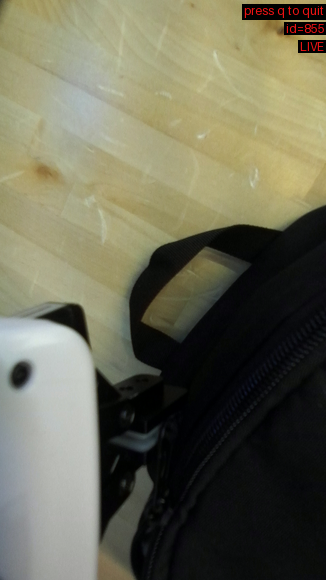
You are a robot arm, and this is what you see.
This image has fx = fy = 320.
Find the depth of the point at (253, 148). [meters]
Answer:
0.196
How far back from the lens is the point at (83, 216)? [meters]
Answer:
0.227
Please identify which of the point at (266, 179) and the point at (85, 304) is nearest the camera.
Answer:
point at (266, 179)
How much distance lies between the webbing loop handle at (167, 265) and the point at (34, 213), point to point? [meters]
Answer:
0.109
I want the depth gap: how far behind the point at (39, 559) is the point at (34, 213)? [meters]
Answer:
0.168
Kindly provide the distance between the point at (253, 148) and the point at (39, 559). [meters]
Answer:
0.209
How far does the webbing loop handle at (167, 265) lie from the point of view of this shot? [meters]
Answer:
0.213
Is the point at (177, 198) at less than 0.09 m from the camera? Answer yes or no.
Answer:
No
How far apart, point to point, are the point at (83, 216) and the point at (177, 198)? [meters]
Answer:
0.069
